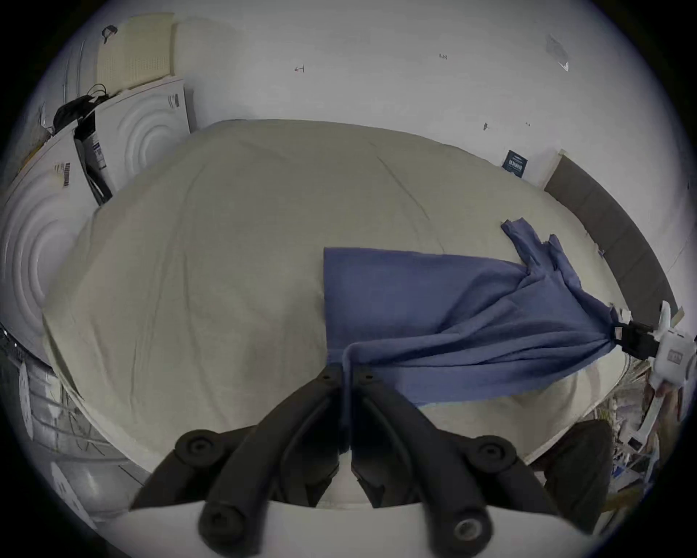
- If I'm looking through this camera, how far away is the spot at pixel (206, 239)? Report lengths in inches. Round it. Reply in plain English.
- The depth is 9 inches.
- In the actual world, the spot at pixel (206, 239) is how far from the spot at pixel (241, 274)? Report lengths in inches. Round it. Reply in plain English.
- Best guess: 4 inches.
- Tell me if the spot at pixel (359, 319) is nearer to the camera than 20 inches.
- yes
